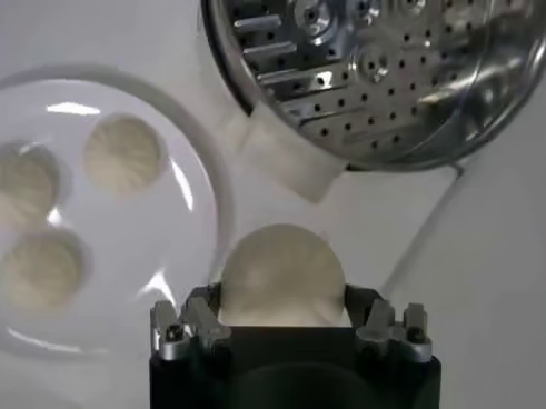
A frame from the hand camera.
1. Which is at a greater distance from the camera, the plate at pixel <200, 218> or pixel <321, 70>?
the plate at pixel <200, 218>
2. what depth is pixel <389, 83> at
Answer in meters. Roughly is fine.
0.37 m
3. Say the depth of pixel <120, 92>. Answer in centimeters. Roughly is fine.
41 cm
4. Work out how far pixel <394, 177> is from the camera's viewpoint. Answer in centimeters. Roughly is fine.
55 cm
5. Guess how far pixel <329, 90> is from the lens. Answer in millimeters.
355 mm
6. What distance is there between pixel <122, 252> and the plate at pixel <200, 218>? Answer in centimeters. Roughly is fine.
11 cm
